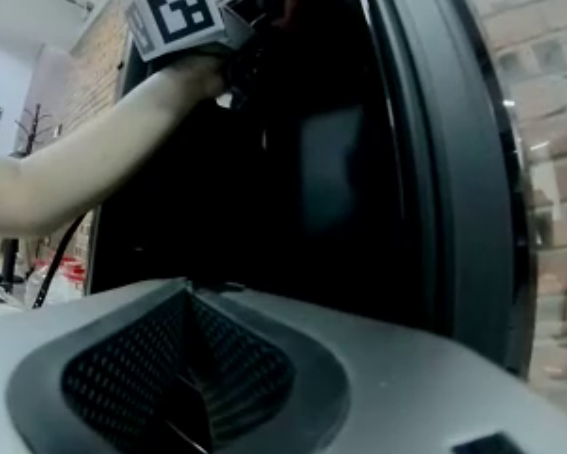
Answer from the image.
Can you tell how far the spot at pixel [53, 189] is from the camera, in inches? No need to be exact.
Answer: ~8 inches
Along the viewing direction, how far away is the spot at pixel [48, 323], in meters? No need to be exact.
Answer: ~0.06 meters
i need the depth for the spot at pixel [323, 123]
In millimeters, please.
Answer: ~494 millimeters
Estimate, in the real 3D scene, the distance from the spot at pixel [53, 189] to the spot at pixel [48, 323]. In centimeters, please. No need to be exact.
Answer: ~23 centimeters
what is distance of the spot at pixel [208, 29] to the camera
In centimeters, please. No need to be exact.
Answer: ~20 centimeters
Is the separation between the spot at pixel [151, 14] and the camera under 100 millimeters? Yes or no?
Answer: no
